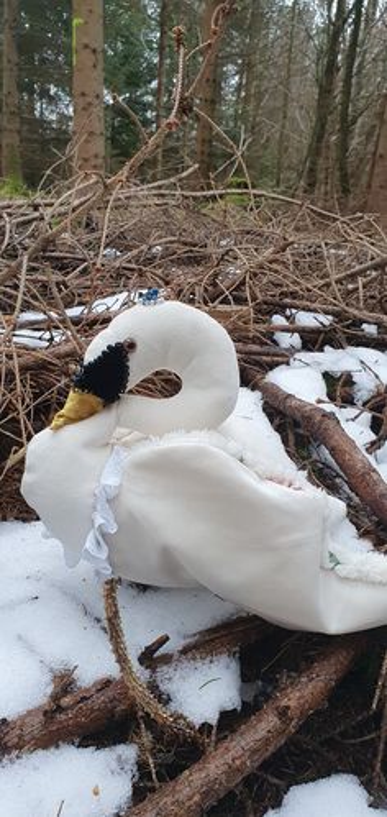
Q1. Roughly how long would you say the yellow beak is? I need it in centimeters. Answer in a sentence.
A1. The length of the yellow beak is about 4.9 cm.

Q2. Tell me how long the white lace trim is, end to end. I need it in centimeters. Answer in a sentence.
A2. The length of the white lace trim is about 10.8 cm.

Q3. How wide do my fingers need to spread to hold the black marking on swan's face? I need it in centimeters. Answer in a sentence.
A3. The width across the black marking on swan's face works out to 3.7 cm.

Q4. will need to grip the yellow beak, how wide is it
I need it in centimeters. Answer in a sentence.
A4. The true width of the yellow beak is 2.5 cm.

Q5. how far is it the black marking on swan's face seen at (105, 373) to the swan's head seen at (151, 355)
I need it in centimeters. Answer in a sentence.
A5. The 3D distance between the black marking on swan's face seen at (105, 373) and the swan's head seen at (151, 355) comes to 5.0 cm.

